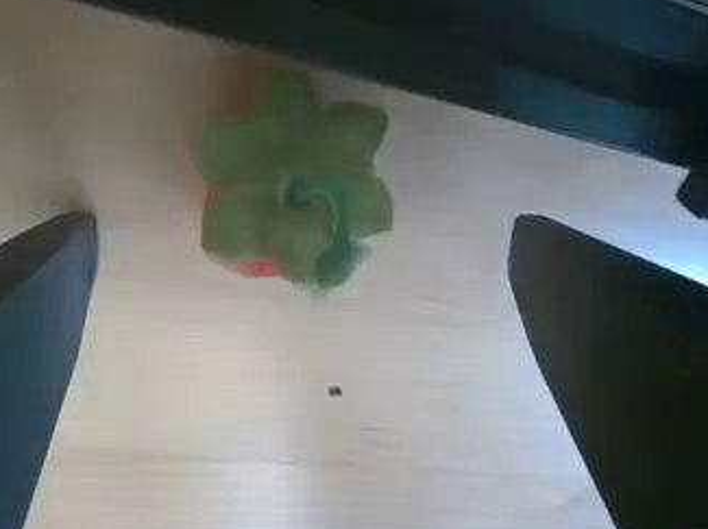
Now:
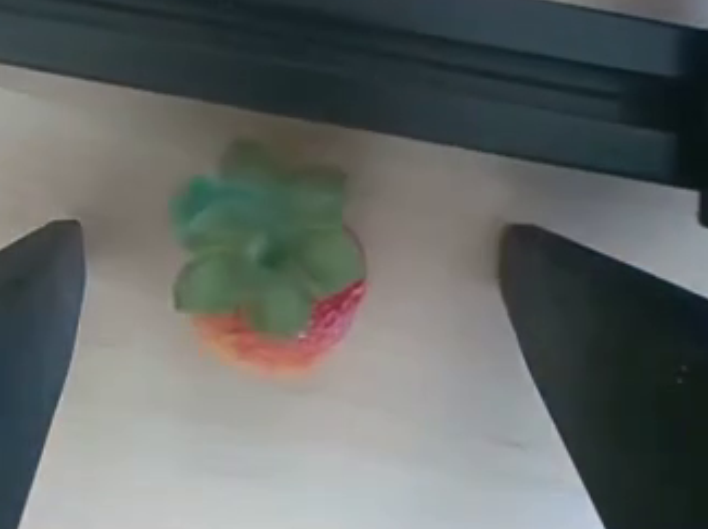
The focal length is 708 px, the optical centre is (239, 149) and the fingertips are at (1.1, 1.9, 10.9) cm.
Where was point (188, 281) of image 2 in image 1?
[217, 218]
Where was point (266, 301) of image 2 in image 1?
[296, 245]
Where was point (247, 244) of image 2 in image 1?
[277, 183]
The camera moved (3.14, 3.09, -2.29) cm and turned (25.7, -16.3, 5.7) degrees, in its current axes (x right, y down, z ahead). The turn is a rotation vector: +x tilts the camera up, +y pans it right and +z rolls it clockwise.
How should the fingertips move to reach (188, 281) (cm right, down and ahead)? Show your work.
In image 1: (217, 218)
Lens distortion: small
Corrected for the turn = (217, 218) rotated by (-25.7, 16.3, -5.7) degrees = (467, 582)
Disparity in y = 582 - 281 = 301 px
Pixels from centre = 582 - 149 = 433 px
Depth = (focal length · move down - pixels from centre · move ahead) / disparity = (708 · 3.09 - 433 · (-2.29)) / 301 = (2187.72 - (-991.57)) / 301 = 3179.29 / 301 = 10.6 cm
Right of the camera = (x - centre x) · depth / focal length = (188 - 239) · 10.6 / 708 = -0.8 cm
Down from the camera = (y - centre y) · depth / focal length = (281 - 149) · 10.6 / 708 = 2.0 cm
From the fingertips = (right, down, depth) - fingertips = (-0.8, 2.0, 10.6) - (1.1, 1.9, 10.9) = (-1.9, 0.1, -0.3) cm
Between the fingers? yes
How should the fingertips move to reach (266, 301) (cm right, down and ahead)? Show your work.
In image 1: (296, 245)
Lens distortion: small
Corrected for the turn = (296, 245) rotated by (-25.7, 16.3, -5.7) degrees = (577, 621)
Disparity in y = 621 - 301 = 320 px
Pixels from centre = 621 - 149 = 472 px
Depth = (focal length · move down - pixels from centre · move ahead) / disparity = (708 · 3.09 - 472 · (-2.29)) / 320 = (2187.72 - (-1080.88)) / 320 = 3268.6 / 320 = 10.2 cm
Right of the camera = (x - centre x) · depth / focal length = (266 - 239) · 10.2 / 708 = 0.4 cm
Down from the camera = (y - centre y) · depth / focal length = (301 - 149) · 10.2 / 708 = 2.2 cm
From the fingertips = (right, down, depth) - fingertips = (0.4, 2.2, 10.2) - (1.1, 1.9, 10.9) = (-0.7, 0.3, -0.7) cm
Between the fingers? yes
